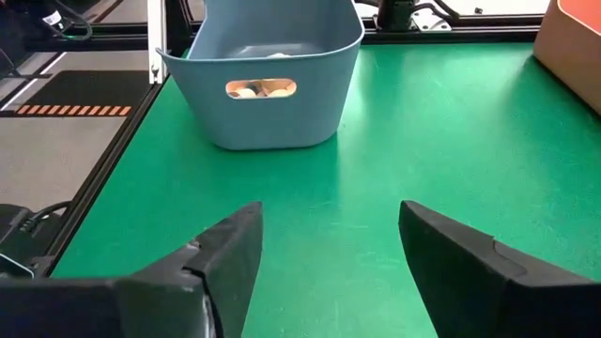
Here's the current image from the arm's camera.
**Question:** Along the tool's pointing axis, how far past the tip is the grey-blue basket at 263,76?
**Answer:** 17 cm

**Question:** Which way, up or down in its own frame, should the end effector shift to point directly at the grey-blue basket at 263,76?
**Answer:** up

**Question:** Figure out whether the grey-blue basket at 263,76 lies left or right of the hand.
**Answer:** left

